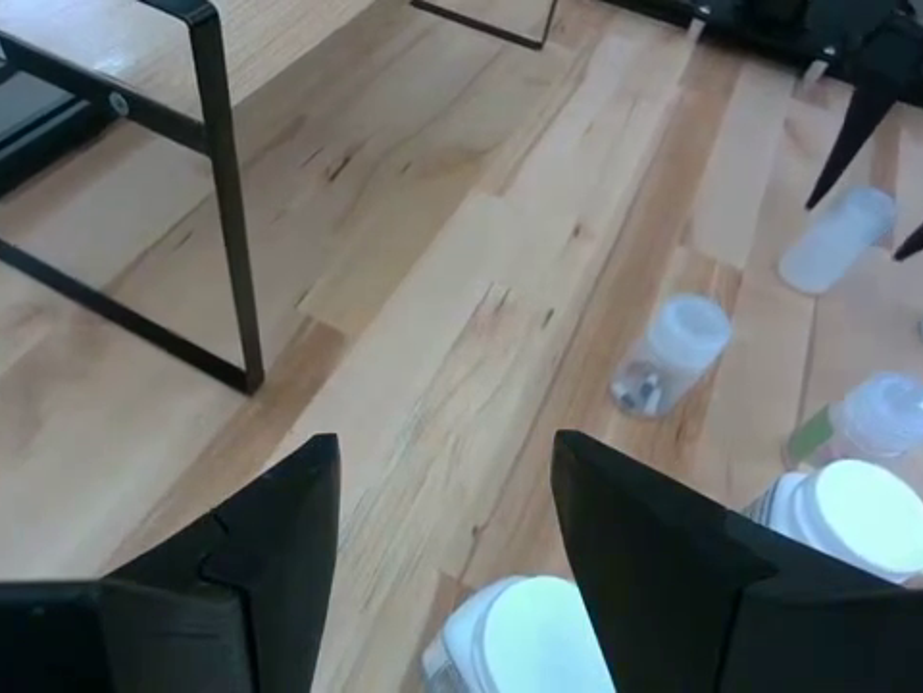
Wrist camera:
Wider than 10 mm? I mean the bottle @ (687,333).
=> Yes
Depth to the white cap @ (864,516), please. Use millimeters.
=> 203
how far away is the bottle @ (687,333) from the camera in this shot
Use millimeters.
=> 275
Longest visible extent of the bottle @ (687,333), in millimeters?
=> 68
